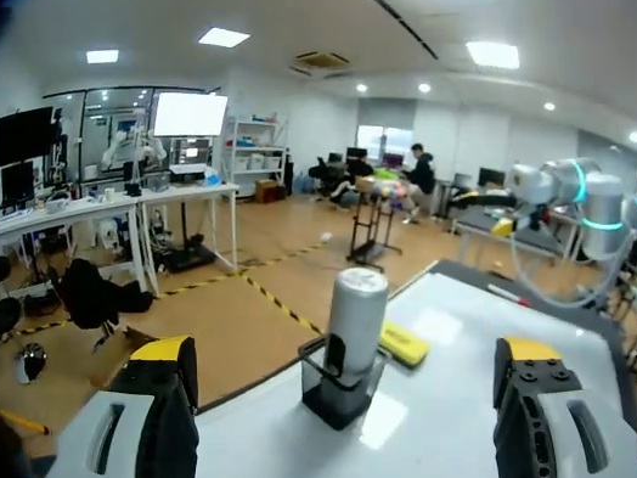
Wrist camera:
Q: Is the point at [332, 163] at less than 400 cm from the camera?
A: Nope.
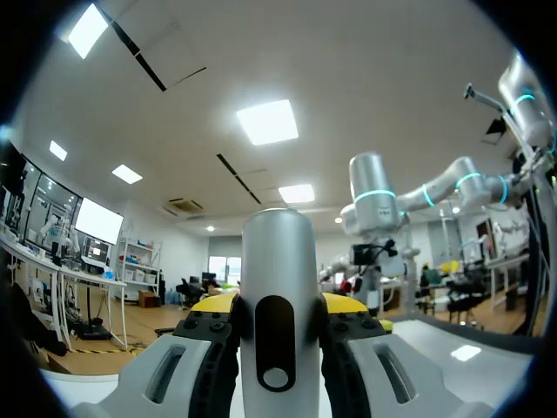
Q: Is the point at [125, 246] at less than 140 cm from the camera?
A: Nope.
